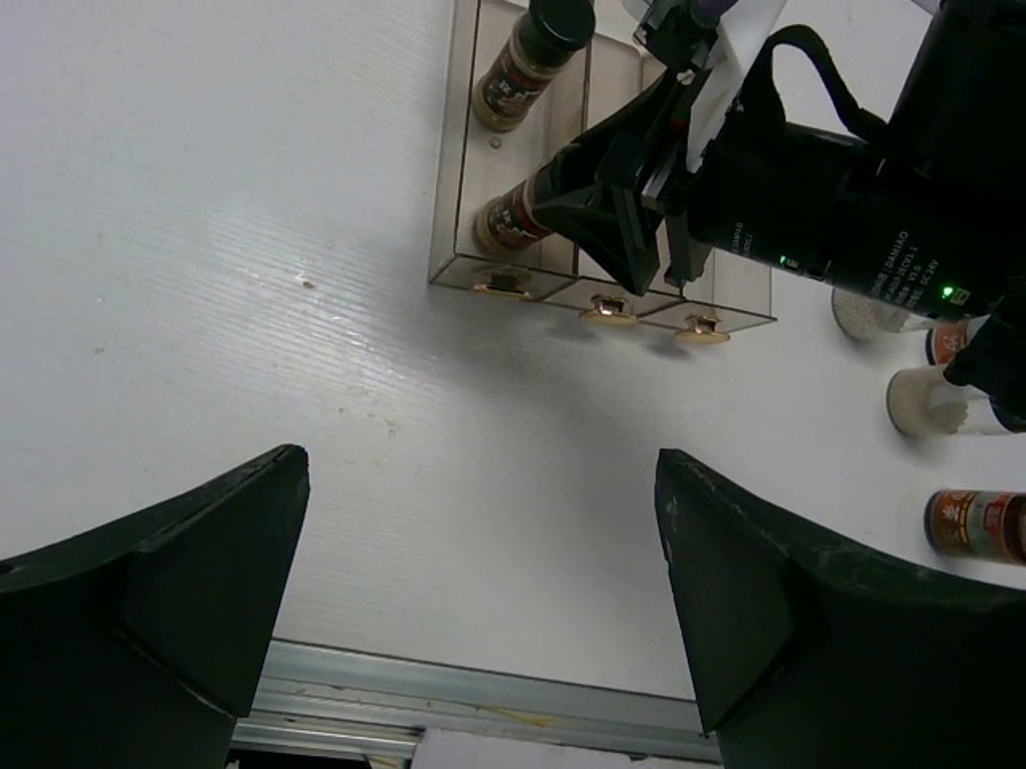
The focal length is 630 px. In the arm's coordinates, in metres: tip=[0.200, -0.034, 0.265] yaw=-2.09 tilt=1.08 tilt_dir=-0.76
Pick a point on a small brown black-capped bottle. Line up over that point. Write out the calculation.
Small brown black-capped bottle: pixel (553, 31)
Spot straight below the gripper: (326, 474)
Offset right in the image ≈ 0.097 m
Offset up in the image ≈ 0.242 m
Image right, in the arm's axes = (cos(yaw), sin(yaw)) = (cos(-2.09), sin(-2.09)) = (-0.496, -0.868)
Image up, in the arm's axes = (-sin(yaw), cos(yaw)) = (0.868, -0.496)
Move = offset right × image right + offset up × image up = 0.097 × (-0.496, -0.868) + 0.242 × (0.868, -0.496) = (0.162, -0.204) m
Target = tip + move = (0.200, -0.034) + (0.162, -0.204) = (0.362, -0.238) m
Length of the move = √(0.162² + (-0.204)²) = 0.260 m
Lined up before moving (within 0.02 m)? 0.260 ≥ 0.02, so no
